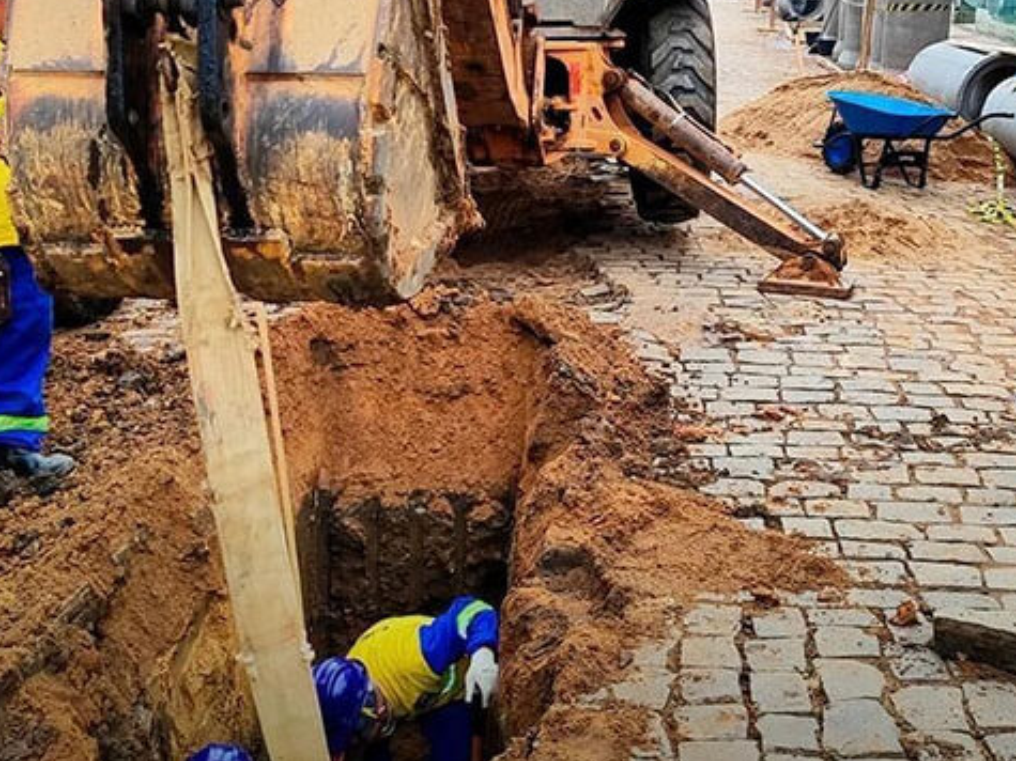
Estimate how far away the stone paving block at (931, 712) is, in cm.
352.3
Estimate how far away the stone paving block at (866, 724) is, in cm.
342.6
